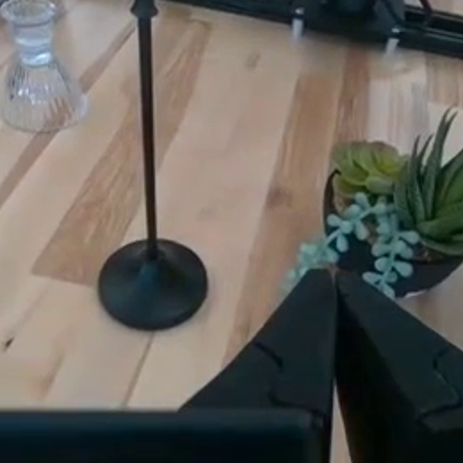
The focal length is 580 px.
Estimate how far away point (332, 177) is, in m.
0.376
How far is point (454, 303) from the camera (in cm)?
39.0
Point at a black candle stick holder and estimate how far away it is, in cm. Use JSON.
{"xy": [154, 275], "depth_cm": 35.3}
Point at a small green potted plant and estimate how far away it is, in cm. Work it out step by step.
Position in the image: (414, 209)
Endpoints: (390, 146), (431, 287)
Size in pixels = sqrt((431 - 390)^2 + (287 - 146)^2) = 147 px
True size ≈ 9.2 cm
Depth = focal length * true size / size in pixels = 580 * 9.2 / 147 = 36.3 cm
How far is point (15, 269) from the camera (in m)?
0.360
